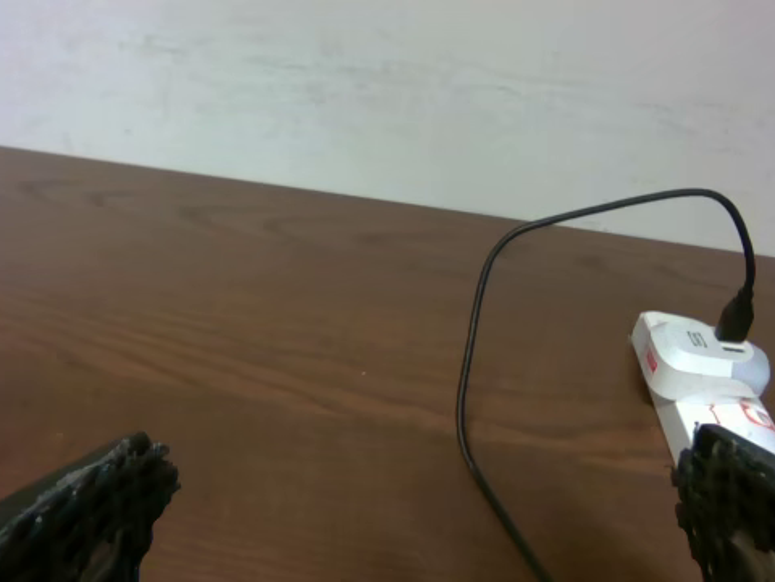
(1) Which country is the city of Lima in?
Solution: Peru
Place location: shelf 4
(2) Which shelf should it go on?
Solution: Shelf 4
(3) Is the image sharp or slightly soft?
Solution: Slightly soft
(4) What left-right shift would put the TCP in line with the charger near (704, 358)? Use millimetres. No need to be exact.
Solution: 177 millimetres right.
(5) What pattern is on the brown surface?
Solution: Wood grain
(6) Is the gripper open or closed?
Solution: Open
